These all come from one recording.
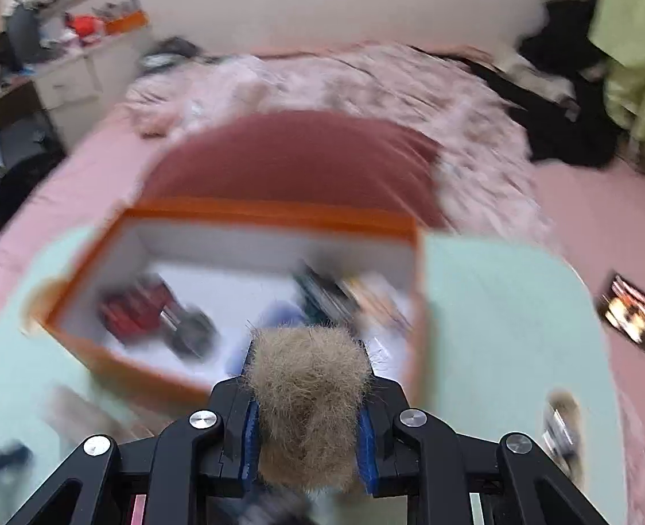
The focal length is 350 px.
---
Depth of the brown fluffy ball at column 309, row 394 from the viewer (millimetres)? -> About 88 mm from the camera.
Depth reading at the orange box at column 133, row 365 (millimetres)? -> 165 mm, roughly.
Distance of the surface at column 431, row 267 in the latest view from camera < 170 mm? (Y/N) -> N
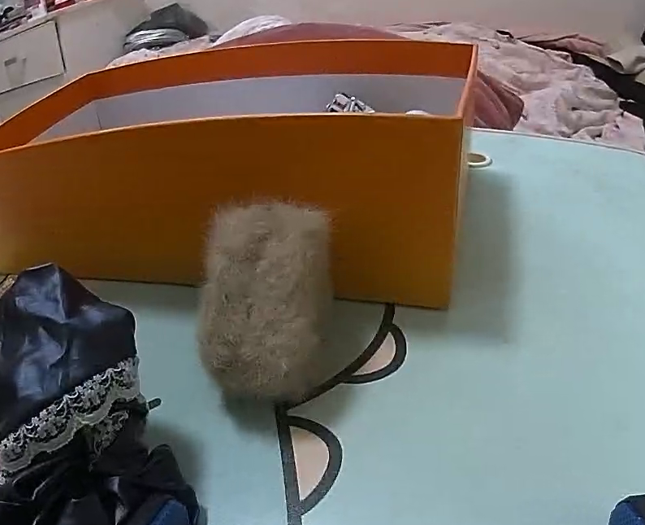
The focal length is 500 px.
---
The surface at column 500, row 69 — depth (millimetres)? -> 906 mm, roughly.
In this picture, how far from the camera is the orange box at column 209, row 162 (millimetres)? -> It's about 154 mm away.
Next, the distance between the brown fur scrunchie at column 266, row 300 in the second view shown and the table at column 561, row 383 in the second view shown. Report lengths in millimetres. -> They're about 89 mm apart.
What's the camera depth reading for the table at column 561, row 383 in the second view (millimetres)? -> 133 mm or so.
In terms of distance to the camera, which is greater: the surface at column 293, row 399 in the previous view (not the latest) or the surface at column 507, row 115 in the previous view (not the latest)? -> The surface at column 507, row 115 in the previous view (not the latest) is further.
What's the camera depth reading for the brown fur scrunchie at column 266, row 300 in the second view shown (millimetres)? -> It's about 130 mm away.
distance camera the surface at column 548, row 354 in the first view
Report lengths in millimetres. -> The surface at column 548, row 354 in the first view sits about 217 mm away.
